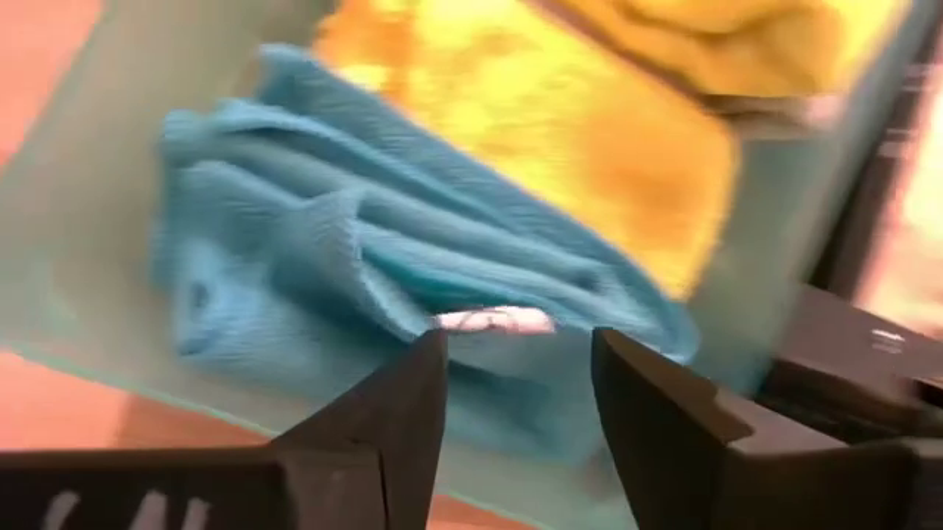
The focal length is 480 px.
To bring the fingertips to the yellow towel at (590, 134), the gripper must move 2.7 cm to the right, 4.1 cm up and 6.9 cm forward.
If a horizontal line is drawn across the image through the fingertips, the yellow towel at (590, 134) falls above it.
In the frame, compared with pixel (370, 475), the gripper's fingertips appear higher.
